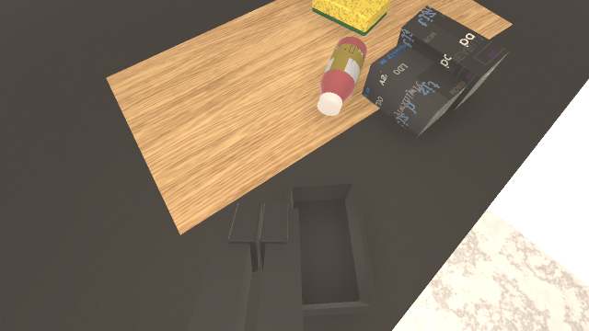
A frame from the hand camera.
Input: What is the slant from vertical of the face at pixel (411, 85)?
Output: 89 deg.
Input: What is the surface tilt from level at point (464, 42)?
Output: 10 deg.
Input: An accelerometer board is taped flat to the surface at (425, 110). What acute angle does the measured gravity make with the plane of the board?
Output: 1 deg.
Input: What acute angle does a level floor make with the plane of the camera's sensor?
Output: 25 deg.
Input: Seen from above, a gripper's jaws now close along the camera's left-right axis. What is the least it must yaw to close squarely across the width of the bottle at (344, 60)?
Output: 25 deg.
